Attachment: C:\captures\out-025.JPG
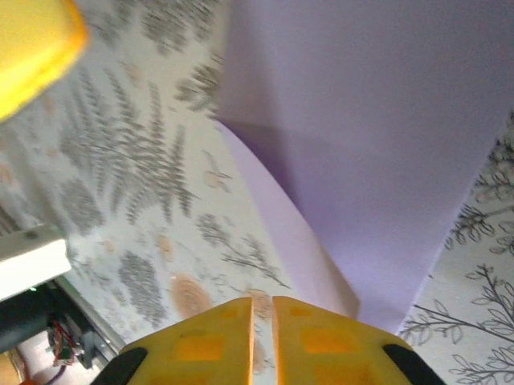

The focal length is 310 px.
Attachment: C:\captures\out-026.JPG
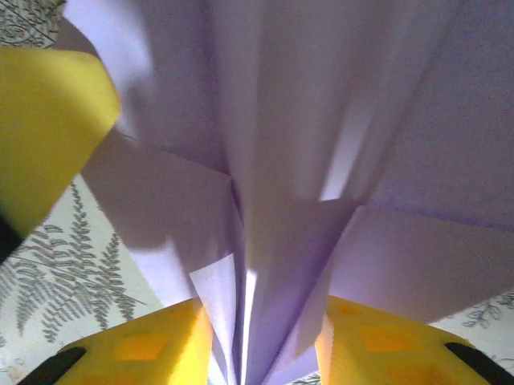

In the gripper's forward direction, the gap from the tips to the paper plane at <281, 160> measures 26 millimetres.
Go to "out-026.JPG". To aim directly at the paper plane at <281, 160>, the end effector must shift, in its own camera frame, up.
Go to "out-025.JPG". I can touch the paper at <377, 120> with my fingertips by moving 36 millimetres right, 51 millimetres up and 28 millimetres forward.
